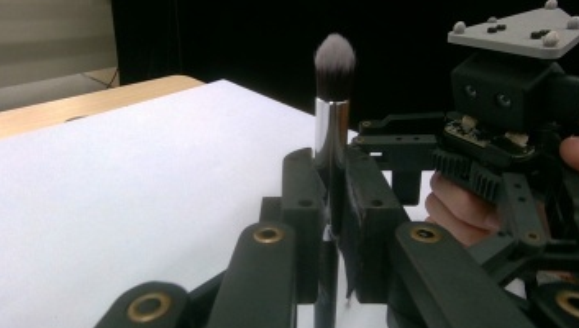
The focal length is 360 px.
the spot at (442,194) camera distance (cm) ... 21.7
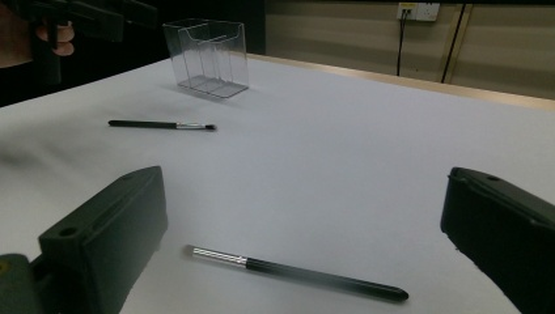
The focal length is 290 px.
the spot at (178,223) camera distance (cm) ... 23.5
